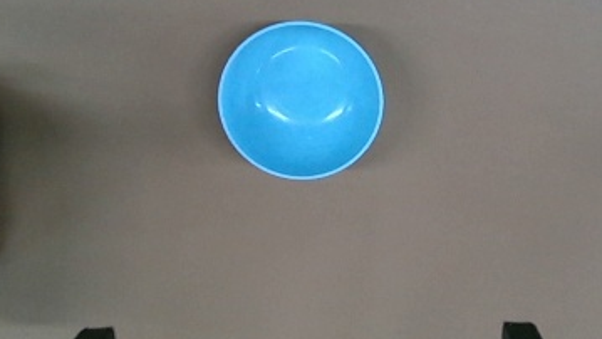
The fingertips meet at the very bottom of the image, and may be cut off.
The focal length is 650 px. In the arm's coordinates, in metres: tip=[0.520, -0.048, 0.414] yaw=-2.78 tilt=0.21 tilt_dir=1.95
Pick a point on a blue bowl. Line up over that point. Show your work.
Blue bowl: pixel (299, 88)
Where the gripper would land: (338, 30)
Offset right in the picture ≈ -0.035 m
Offset up in the picture ≈ -0.054 m
Picture right, in the arm's axes = (cos(yaw), sin(yaw)) = (cos(-2.78), sin(-2.78)) = (-0.935, -0.354)
Picture up, in the arm's axes = (-sin(yaw), cos(yaw)) = (0.354, -0.935)
Move = offset right · picture right + offset up · picture up = -0.035 · (-0.935, -0.354) + (-0.054) · (0.354, -0.935) = (0.014, 0.063) m
New position = tip + move = (0.520, -0.048) + (0.014, 0.063) = (0.534, 0.015) m
Length of the move = √(0.014² + 0.063²) = 0.065 m
Lined up before moving (within 0.02 m)? 0.065 ≥ 0.02, so no
